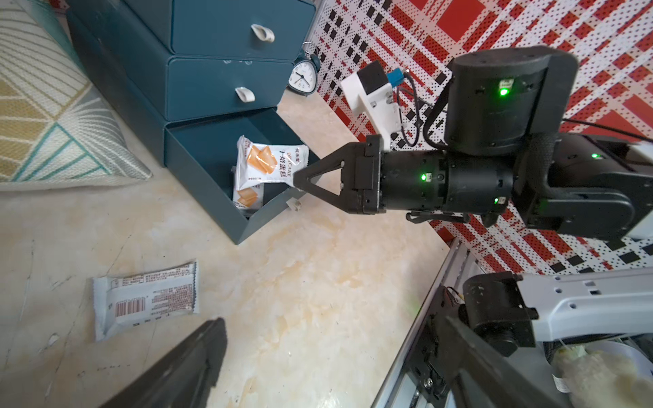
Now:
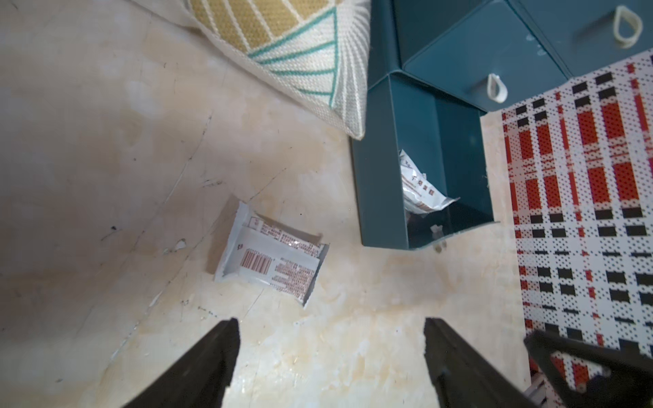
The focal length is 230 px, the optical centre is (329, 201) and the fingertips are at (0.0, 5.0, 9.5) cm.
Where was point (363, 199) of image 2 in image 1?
[213, 215]
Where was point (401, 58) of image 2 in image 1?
[163, 115]
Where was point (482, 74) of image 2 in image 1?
[230, 92]
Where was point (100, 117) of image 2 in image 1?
out of view
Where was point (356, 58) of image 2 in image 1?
[98, 138]
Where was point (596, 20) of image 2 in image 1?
[250, 35]
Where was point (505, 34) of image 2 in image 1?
[208, 68]
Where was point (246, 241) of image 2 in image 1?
[113, 299]
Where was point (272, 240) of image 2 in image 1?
[137, 285]
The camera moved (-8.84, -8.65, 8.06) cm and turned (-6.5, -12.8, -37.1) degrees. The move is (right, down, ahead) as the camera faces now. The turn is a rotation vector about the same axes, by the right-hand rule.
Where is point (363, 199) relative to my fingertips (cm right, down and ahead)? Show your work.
Match in image 1: (213, 215)
Lens distortion: small
Without the rotation = (213, 215) rotated by (6.5, 12.8, 37.1) degrees = (289, 138)
Disparity in x = 289 - 363 = -74 px
Pixels from centre = 289 - 329 = -40 px
Depth = (focal length * move right - pixels from centre * move ahead) / disparity = (230 * (-8.84) - (-40) * 8.06) / (-74) = (-2033.2 - (-322.4)) / (-74) = -1710.8 / (-74) = 23.1 cm
Right of the camera = (x - centre x) * depth / focal length = (363 - 329) * 23.1 / 230 = 3.4 cm
Down from the camera = (y - centre y) * depth / focal length = (199 - 201) * 23.1 / 230 = -0.2 cm
From the fingertips = (right, down, depth) - fingertips = (3.4, -0.2, 23.1) - (0.0, 5.0, 9.5) = (3.4, -5.2, 13.6) cm
Would closing now pinch that exact spot? no
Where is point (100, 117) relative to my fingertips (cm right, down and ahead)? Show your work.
Match in image 1: out of view, so can't triangulate
Estimated depth ≈ 13.8 cm
Right of the camera ≈ -13.8 cm
Down from the camera ≈ -4.7 cm
From the fingertips = (right, down, depth) - fingertips = (-13.8, -4.7, 13.8) - (0.0, 5.0, 9.5) = (-13.8, -9.7, 4.3) cm
Would closing now pinch that exact spot? no
